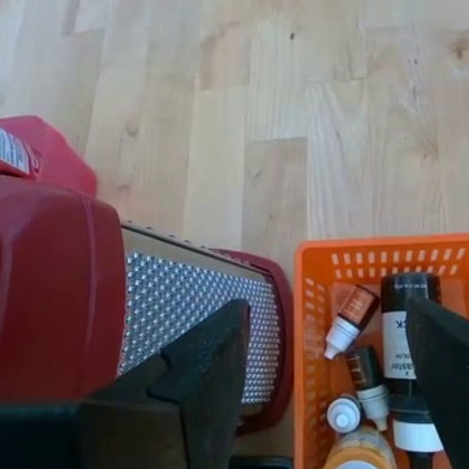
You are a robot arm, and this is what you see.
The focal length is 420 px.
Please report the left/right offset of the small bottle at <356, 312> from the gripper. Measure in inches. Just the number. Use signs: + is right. 1.3
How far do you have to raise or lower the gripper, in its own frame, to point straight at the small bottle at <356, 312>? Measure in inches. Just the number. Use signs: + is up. -2.9
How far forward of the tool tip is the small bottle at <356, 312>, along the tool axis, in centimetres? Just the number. 13.0
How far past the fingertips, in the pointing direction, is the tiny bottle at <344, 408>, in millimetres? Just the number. 82
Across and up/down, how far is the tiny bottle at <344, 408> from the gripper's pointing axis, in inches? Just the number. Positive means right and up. (0.8, -4.1)
